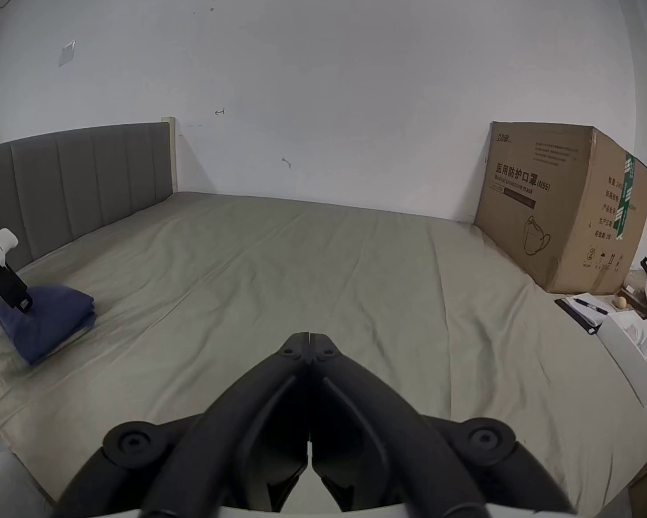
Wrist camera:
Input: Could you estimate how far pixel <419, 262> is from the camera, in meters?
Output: about 0.673 m
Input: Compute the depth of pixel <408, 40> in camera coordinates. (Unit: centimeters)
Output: about 74.3 cm
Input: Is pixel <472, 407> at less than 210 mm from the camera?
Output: no
